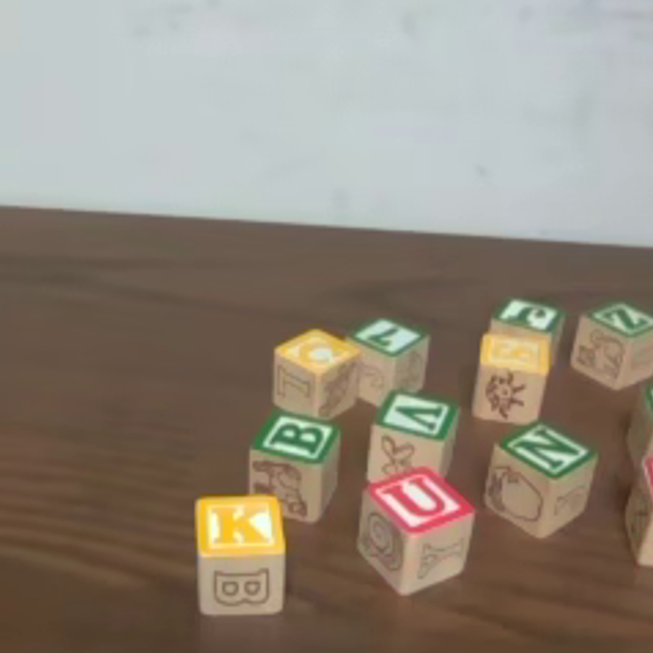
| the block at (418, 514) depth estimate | 319 mm |
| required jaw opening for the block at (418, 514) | 44 mm |
